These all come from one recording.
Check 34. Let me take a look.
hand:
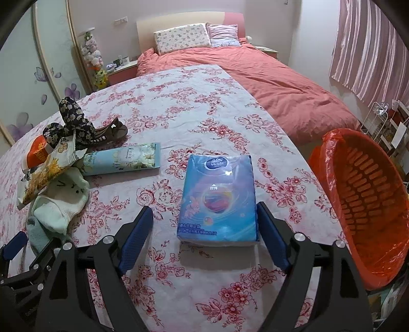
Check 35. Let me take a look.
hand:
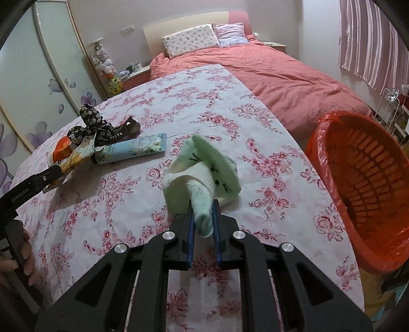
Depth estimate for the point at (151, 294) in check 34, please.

roughly 8.0 cm

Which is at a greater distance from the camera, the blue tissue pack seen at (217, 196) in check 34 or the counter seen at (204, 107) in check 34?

the counter

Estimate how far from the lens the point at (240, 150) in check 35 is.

roughly 16.6 cm

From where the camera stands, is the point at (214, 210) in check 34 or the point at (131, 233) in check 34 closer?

the point at (131, 233) in check 34

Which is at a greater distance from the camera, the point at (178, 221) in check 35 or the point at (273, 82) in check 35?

the point at (273, 82) in check 35

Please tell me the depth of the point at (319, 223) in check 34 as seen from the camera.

roughly 10.5 cm

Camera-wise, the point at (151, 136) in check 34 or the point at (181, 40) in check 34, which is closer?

the point at (151, 136) in check 34

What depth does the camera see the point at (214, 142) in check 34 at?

roughly 16.7 cm

